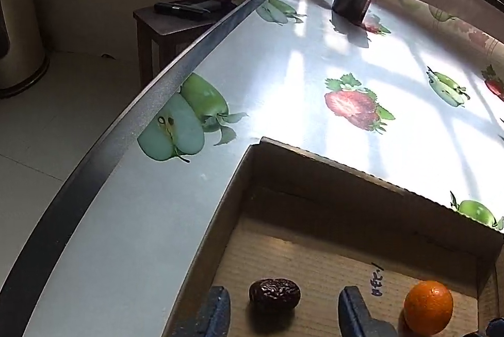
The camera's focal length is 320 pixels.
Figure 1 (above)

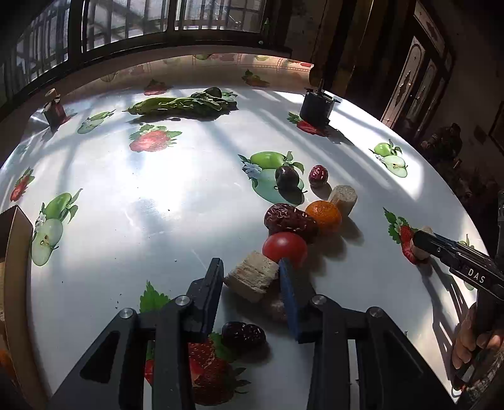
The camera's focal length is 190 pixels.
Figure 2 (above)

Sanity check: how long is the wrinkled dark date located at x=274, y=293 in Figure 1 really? 27 mm
